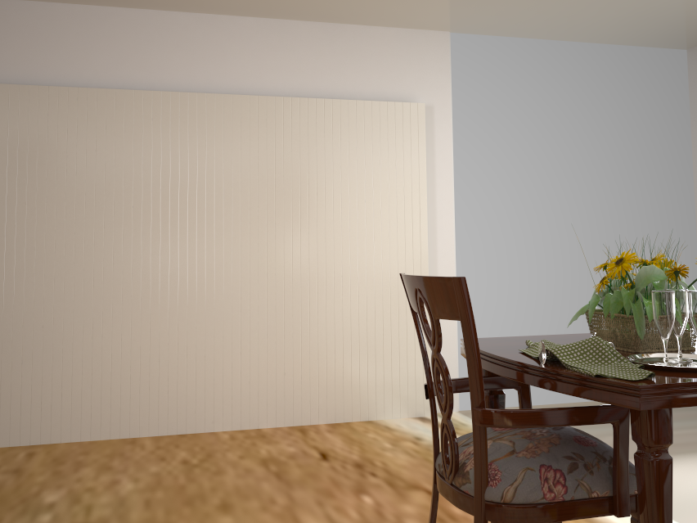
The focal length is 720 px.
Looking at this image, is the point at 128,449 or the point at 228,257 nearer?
the point at 128,449

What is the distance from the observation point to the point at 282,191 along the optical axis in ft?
14.1

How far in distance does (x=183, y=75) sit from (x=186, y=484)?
2.29 m

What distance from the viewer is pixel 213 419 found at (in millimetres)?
4202

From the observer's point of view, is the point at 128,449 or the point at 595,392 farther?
the point at 128,449

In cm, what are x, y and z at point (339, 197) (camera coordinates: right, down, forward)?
(-6, -39, 439)

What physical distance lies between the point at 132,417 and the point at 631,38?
13.2ft

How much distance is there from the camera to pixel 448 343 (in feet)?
15.3

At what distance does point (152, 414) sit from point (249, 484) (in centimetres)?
109

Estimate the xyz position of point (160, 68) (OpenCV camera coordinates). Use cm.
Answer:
(-111, -114, 417)

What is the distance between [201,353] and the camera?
13.7 feet

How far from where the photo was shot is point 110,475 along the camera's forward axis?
339 centimetres

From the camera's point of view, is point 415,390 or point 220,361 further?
point 415,390

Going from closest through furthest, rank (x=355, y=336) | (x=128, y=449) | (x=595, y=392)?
(x=595, y=392) → (x=128, y=449) → (x=355, y=336)

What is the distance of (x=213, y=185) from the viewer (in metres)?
4.19

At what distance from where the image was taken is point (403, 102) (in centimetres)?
450

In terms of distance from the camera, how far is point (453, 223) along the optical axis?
4668mm

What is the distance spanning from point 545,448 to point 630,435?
2839 mm

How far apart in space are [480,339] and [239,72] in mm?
2884

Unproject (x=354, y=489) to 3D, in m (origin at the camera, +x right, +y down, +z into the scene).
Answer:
(0.03, 0.96, 3.18)

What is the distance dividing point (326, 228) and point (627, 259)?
2.81 metres

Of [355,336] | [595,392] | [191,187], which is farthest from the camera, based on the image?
[355,336]

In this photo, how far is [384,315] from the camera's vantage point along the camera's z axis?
4.47m
